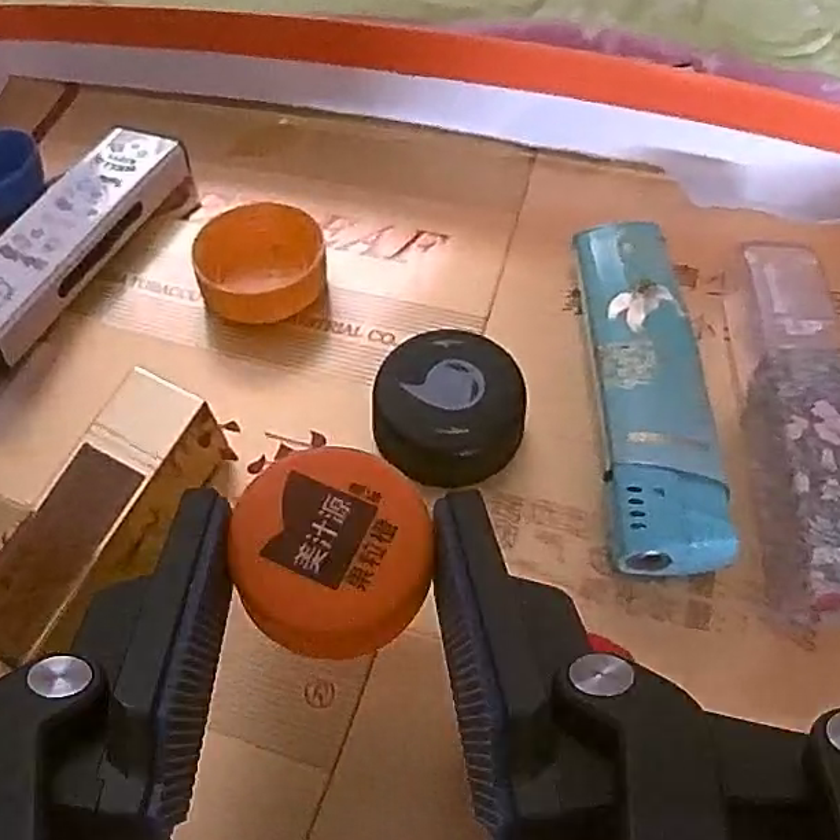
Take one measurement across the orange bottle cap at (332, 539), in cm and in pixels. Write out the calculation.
Real size ≈ 3.1 cm
Edges: (313, 658), (348, 446)
Apparent size = sqrt((348 - 313)^2 + (658 - 446)^2) = 215 px
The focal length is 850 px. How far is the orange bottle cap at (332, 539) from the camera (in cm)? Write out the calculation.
Distance = focal length * real size / apparent size = 850 * 3.1 / 215 = 12.3 cm
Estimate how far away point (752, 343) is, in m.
0.16
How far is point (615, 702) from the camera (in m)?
0.07
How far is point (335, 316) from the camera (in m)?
0.19
